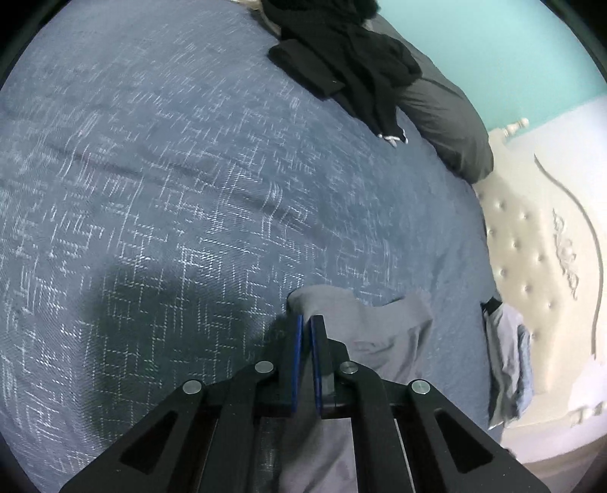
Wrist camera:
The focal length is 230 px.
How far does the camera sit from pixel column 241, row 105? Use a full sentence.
The camera is separated from pixel column 241, row 105 by 17.0 cm.

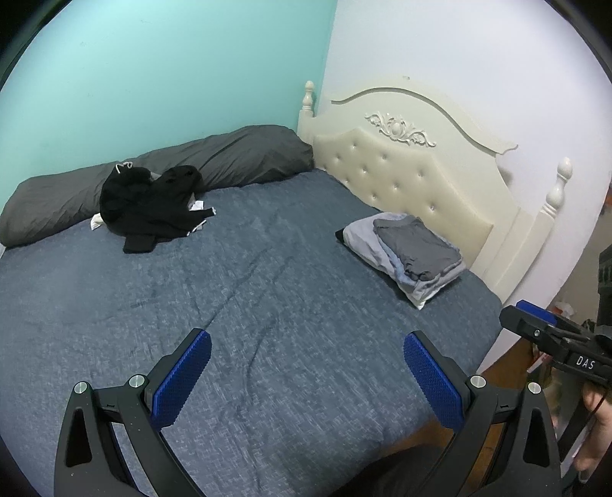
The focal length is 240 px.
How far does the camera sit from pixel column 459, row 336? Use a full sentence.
The camera is separated from pixel column 459, row 336 by 52.1 cm.

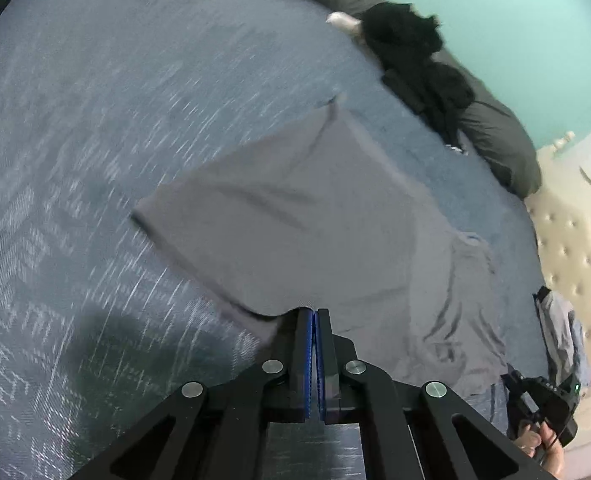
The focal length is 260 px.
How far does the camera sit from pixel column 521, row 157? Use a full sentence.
The camera is separated from pixel column 521, row 157 by 73.7 cm.

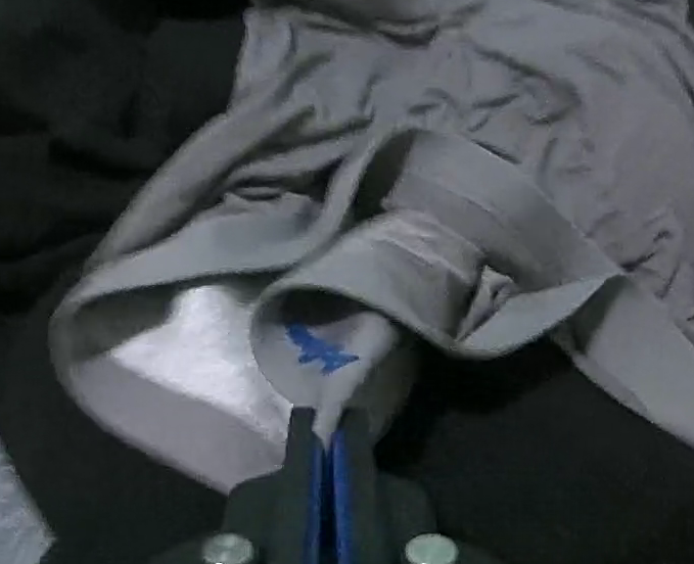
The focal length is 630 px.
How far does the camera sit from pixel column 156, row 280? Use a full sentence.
The camera is separated from pixel column 156, row 280 by 17.0 cm.

